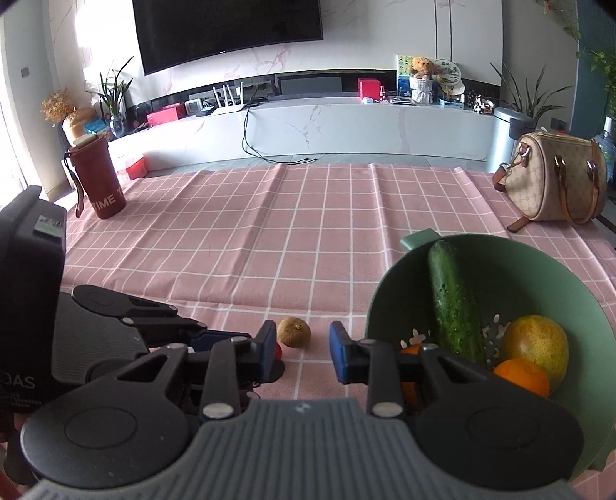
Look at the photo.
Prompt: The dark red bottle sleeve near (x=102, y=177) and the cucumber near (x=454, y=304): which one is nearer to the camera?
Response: cucumber

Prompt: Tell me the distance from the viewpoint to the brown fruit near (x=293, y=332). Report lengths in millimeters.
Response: 221

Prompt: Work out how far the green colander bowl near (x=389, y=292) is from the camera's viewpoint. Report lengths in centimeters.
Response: 17.6

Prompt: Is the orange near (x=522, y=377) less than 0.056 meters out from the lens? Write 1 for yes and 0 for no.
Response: 0

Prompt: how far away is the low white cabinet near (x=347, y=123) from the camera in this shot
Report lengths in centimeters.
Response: 146.7

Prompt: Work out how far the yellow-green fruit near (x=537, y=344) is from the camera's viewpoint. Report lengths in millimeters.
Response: 141

